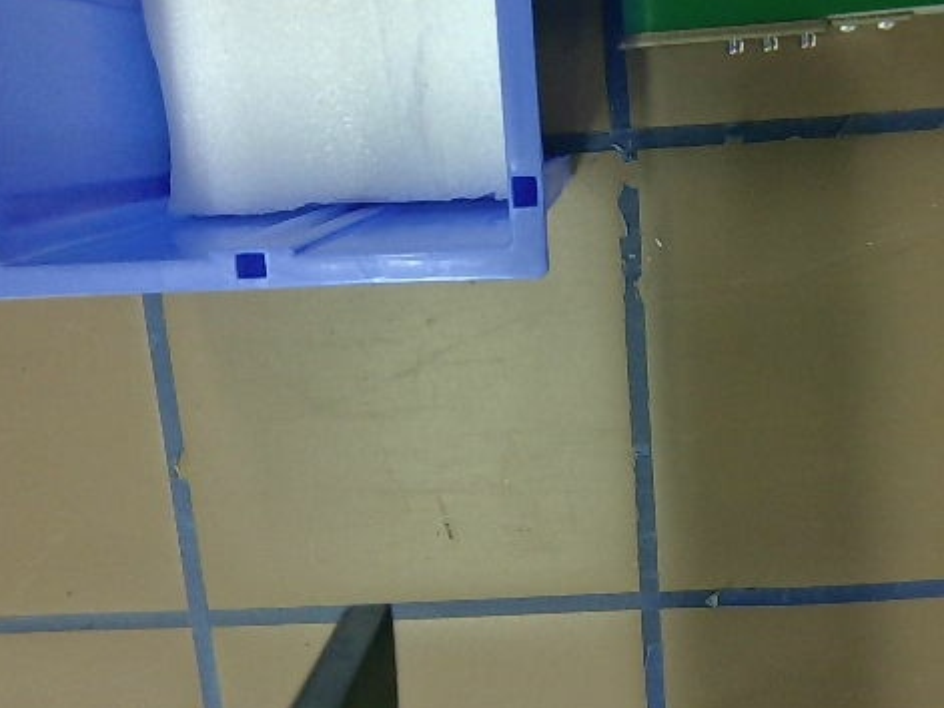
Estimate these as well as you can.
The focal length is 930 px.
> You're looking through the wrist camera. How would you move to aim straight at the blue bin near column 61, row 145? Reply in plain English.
To aim the arm at the blue bin near column 61, row 145, jog it 22.0 centimetres to the left and 9.0 centimetres up.
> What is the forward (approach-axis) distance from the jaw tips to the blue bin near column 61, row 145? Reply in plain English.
Moving straight along its axis, the tool tip reaches the level of the blue bin near column 61, row 145 after 20.4 centimetres.
